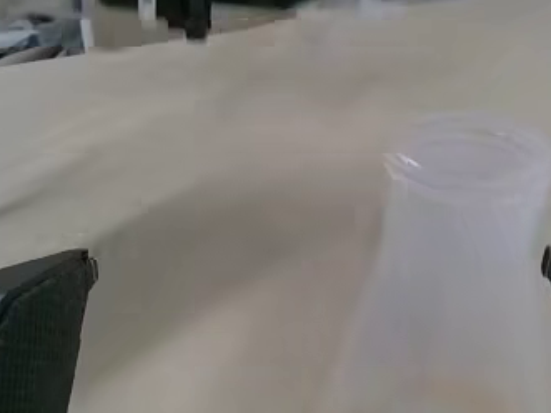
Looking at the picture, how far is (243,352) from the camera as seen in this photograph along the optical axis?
310 millimetres

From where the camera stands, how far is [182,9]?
0.423 metres

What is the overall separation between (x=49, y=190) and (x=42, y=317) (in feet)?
1.325

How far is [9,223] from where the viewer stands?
430 millimetres

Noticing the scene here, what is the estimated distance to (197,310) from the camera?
13.34 inches

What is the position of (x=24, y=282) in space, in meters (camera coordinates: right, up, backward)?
(-0.031, -0.009, -0.081)

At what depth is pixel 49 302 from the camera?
0.085m

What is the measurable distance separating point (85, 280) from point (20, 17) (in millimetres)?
353

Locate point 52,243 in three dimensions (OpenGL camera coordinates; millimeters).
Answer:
(-137, -23, -406)

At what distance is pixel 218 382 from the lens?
0.963 ft

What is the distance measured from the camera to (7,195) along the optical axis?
463 mm

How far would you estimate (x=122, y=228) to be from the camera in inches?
16.40

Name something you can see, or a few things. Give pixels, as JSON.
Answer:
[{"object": "bottle", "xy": [450, 317]}]
